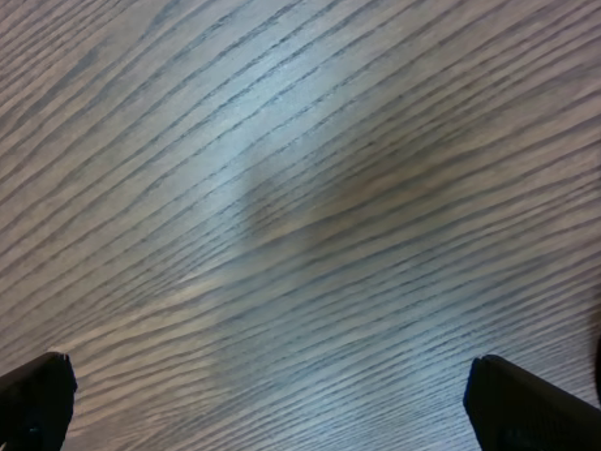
### Now find how far the surface at (505, 266) is from the surface at (575, 47). Use a full sentence.
From the surface at (575, 47) to the surface at (505, 266) it is 9.9 centimeters.

### From the camera, how far is the surface at (575, 47)? Use a full sentence.
The distance from the camera to the surface at (575, 47) is 18.4 centimeters.

### How far is it from the surface at (189, 170) over to the surface at (329, 106)? Use a full sentence.
distance from the surface at (189, 170) to the surface at (329, 106) is roughly 7.4 centimeters

### What's the distance to the surface at (329, 106) from the camera position? Use a full sentence.
The estimated depth of the surface at (329, 106) from the camera is 19.4 centimeters.

### Find the depth of the surface at (218, 183). Use a full sentence.
In this image, the depth of the surface at (218, 183) is roughly 20.6 centimeters.

### Calculate the distance from the surface at (290, 248) to the surface at (455, 127). Use a full sentence.
The real-world distance between the surface at (290, 248) and the surface at (455, 127) is approximately 9.5 centimeters.

### How far away does the surface at (189, 170) sit from the point where this was shot? Use a full sentence.
Relative to the camera, the surface at (189, 170) sits at a depth of 20.5 centimeters.

